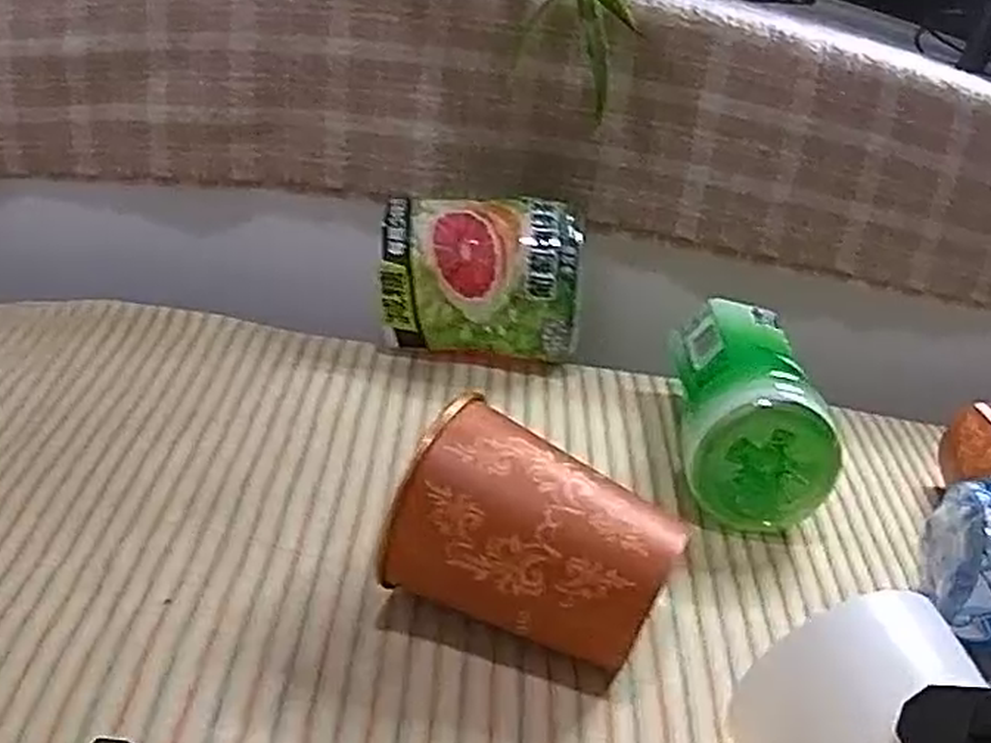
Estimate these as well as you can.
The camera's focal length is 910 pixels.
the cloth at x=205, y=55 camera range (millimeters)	408
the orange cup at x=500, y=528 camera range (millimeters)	269
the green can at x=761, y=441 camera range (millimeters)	349
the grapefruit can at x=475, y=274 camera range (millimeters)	419
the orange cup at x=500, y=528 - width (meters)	0.06
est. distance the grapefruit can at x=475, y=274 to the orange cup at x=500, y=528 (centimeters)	19
